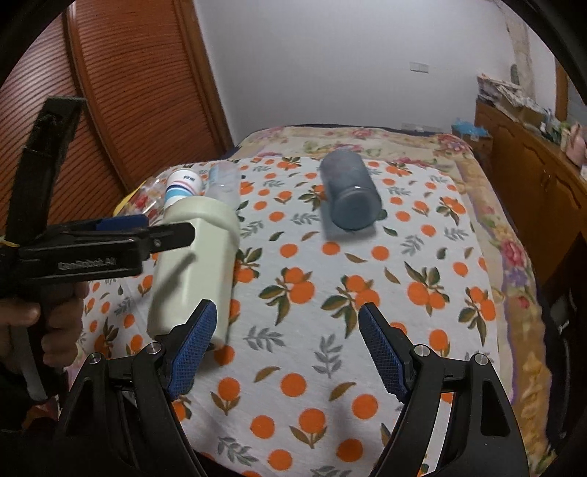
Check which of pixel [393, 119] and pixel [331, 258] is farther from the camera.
pixel [393, 119]
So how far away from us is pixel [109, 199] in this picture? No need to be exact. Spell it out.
seventy-one centimetres
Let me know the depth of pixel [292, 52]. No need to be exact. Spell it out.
one hundred forty-nine centimetres
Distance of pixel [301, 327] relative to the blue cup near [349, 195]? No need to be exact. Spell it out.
fourteen centimetres
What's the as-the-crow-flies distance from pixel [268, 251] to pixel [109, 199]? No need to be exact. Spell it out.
eighty-seven centimetres
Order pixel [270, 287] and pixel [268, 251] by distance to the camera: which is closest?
pixel [270, 287]
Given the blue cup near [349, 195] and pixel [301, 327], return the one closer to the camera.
pixel [301, 327]
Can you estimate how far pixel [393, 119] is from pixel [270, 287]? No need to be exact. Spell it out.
two hundred sixteen centimetres
